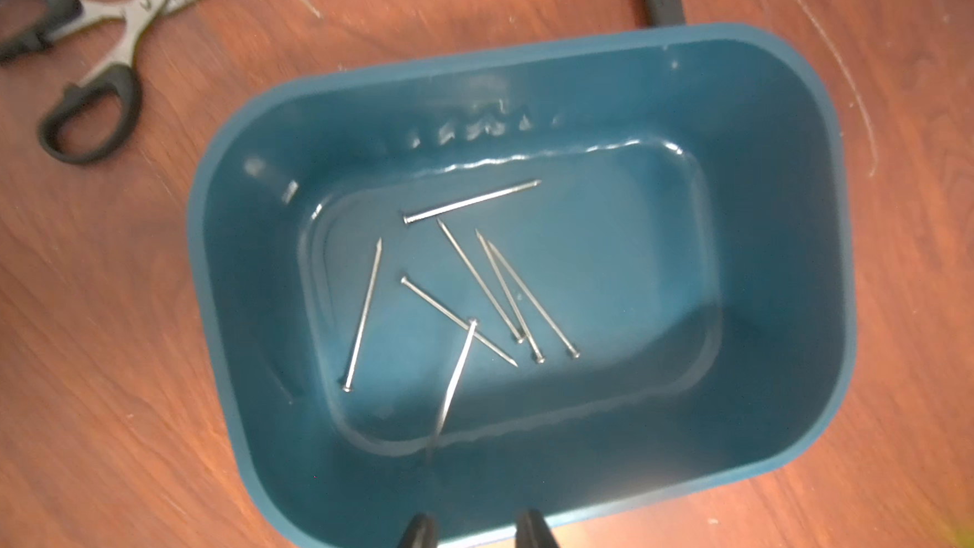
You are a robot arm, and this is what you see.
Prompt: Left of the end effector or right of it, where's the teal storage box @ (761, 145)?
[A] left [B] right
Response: B

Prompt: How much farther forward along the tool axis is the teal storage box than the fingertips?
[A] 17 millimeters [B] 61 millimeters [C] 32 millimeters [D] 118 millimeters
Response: D

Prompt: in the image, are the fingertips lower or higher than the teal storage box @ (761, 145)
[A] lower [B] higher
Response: A

